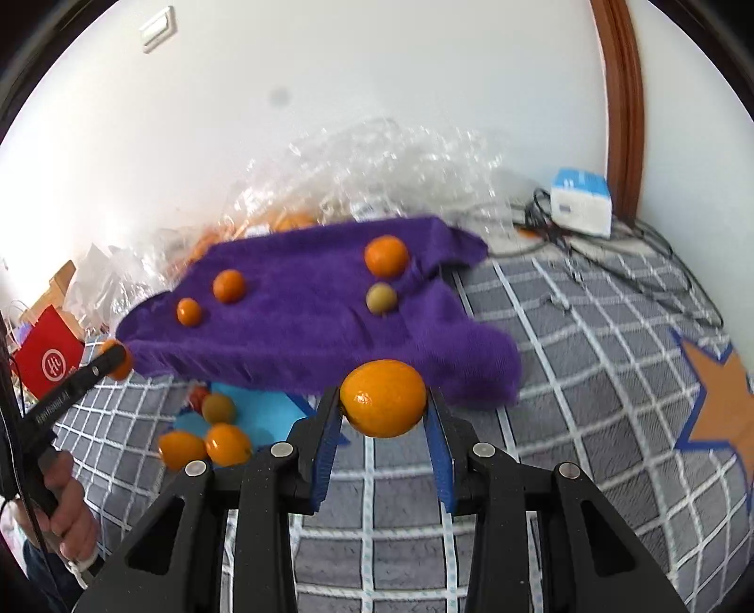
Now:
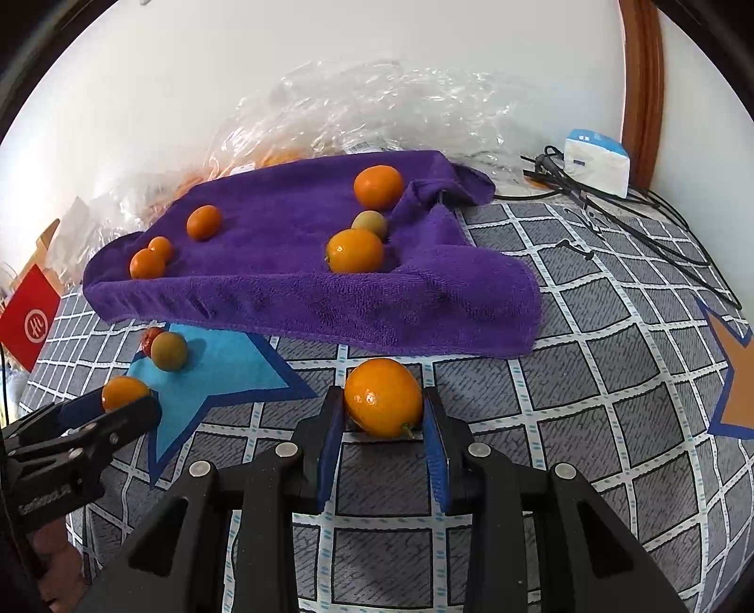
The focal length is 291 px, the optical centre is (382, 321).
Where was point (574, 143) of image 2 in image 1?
[559, 190]
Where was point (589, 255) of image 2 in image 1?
[568, 310]
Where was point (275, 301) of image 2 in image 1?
[312, 371]
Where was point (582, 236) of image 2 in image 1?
[564, 289]
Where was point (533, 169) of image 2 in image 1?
[522, 219]
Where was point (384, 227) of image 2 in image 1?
[394, 299]
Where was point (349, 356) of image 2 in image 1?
hidden
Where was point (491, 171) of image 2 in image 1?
[484, 228]
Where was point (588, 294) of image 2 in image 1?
[565, 346]
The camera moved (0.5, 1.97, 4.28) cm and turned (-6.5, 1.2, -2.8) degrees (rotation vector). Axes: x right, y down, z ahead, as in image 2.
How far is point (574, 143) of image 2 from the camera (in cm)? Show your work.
Same point in image 1: (559, 190)
Lens distortion: too large to triangulate
Depth ≈ 23.7 cm
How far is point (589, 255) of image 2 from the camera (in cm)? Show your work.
Same point in image 1: (568, 310)
Lens distortion: too large to triangulate
Depth ≈ 16.0 cm
